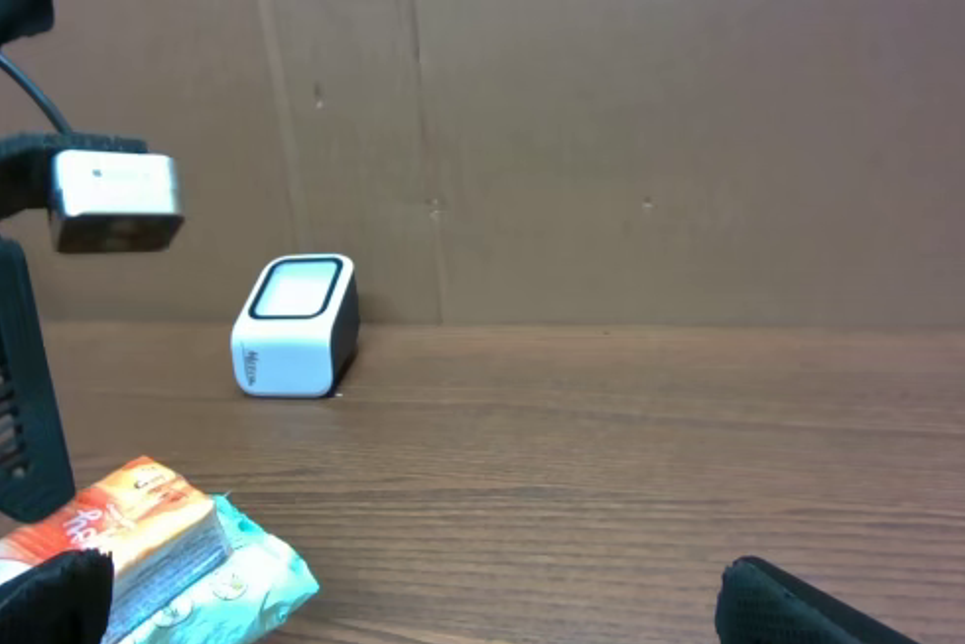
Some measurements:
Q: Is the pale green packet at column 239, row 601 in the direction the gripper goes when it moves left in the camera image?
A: yes
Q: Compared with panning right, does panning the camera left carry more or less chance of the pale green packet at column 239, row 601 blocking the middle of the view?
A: more
